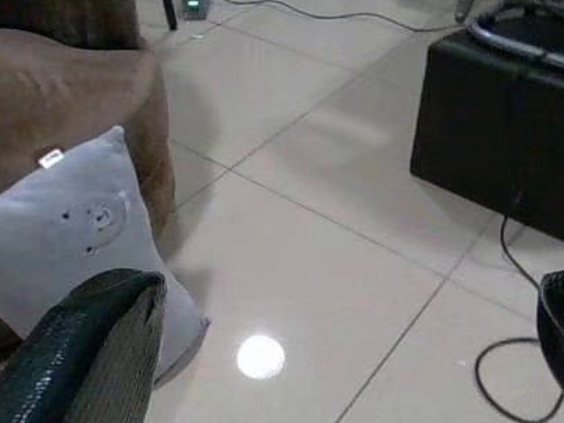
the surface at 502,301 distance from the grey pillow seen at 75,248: 71 centimetres
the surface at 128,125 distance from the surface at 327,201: 48 centimetres
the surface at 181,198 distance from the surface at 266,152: 23 centimetres
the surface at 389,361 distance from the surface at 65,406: 90 centimetres
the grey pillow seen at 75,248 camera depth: 71 centimetres
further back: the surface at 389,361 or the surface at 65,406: The surface at 389,361
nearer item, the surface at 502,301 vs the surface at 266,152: The surface at 502,301
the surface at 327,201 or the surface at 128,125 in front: The surface at 128,125
